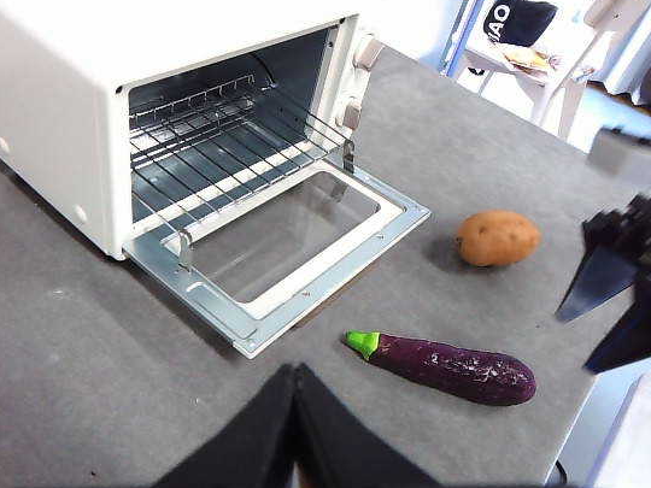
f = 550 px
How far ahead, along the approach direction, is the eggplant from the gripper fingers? Approx. 12.3 inches
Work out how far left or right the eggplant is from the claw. 5.0 inches right
